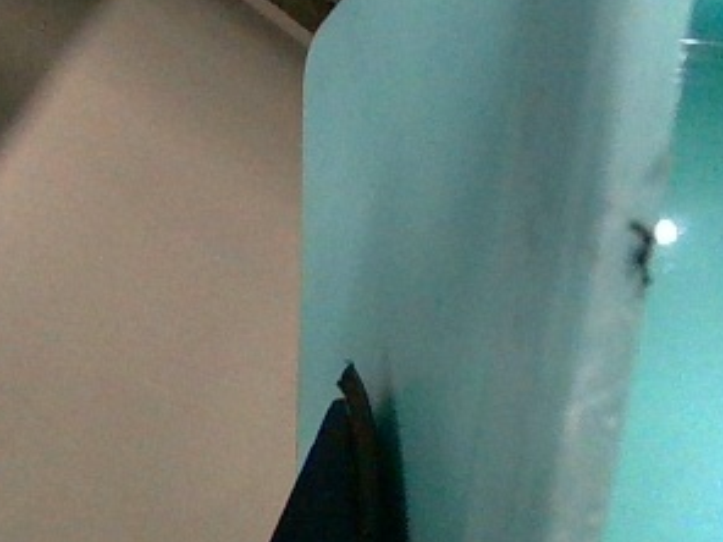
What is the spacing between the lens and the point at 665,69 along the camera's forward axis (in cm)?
6.0

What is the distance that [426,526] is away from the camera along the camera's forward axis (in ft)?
0.266

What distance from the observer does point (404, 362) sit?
0.333ft

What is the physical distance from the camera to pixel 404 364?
101 mm

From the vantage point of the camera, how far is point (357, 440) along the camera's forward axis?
9.0 centimetres

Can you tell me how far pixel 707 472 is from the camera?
15.4 centimetres

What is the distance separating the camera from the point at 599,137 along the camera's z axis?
61mm

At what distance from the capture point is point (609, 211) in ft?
0.198

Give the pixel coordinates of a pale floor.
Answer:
(23,418)
